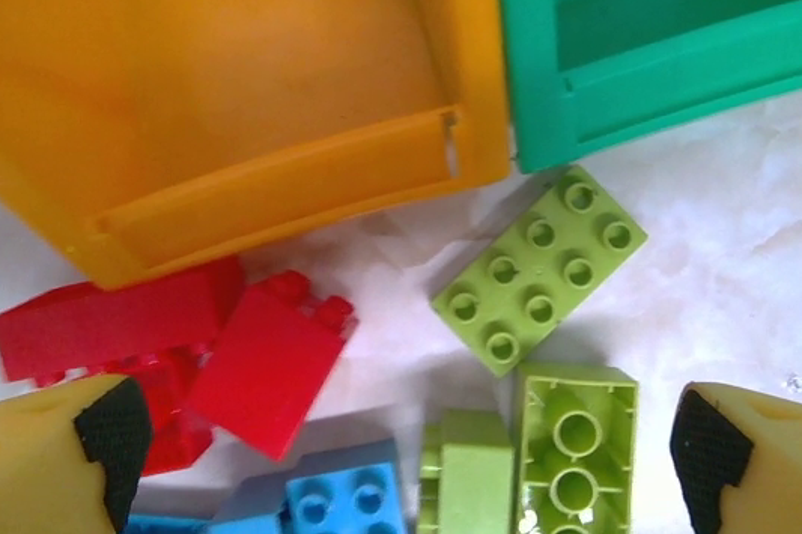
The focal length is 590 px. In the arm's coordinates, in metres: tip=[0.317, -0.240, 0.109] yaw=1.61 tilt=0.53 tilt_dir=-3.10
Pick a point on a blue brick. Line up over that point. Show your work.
Blue brick: pixel (340, 506)
Spot straight below the gripper: (408, 322)
Gap right in the picture: about -0.019 m
Gap up in the picture: about -0.050 m
Picture right, in the arm's axes = (cos(yaw), sin(yaw)) = (cos(1.61), sin(1.61)) = (-0.039, 0.999)
Picture up, in the arm's axes = (-sin(yaw), cos(yaw)) = (-0.999, -0.039)
Move = gap right * picture right + gap up * picture up = -0.019 * (-0.039, 0.999) + (-0.050) * (-0.999, -0.039) = (0.051, -0.017) m
Target = tip + move = (0.317, -0.240) + (0.051, -0.017) = (0.368, -0.257) m
Distance to move = sqrt(0.051^2 + (-0.017)^2) = 0.054 m
Lined up before moving (within 0.02 m)? 0.054 >= 0.02, so no
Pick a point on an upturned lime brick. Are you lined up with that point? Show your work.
Upturned lime brick: pixel (578, 461)
Spot straight below the gripper: (408, 322)
Gap right in the picture: about 0.050 m
Gap up in the picture: about -0.037 m
Picture right, in the arm's axes = (cos(yaw), sin(yaw)) = (cos(1.61), sin(1.61)) = (-0.039, 0.999)
Picture up, in the arm's axes = (-sin(yaw), cos(yaw)) = (-0.999, -0.039)
Move = gap right * picture right + gap up * picture up = 0.050 * (-0.039, 0.999) + (-0.037) * (-0.999, -0.039) = (0.035, 0.051) m
Target = tip + move = (0.317, -0.240) + (0.035, 0.051) = (0.352, -0.189) m
Distance to move = sqrt(0.035^2 + 0.051^2) = 0.062 m
Lined up (within 0.02 m)? 0.062 >= 0.02, so no
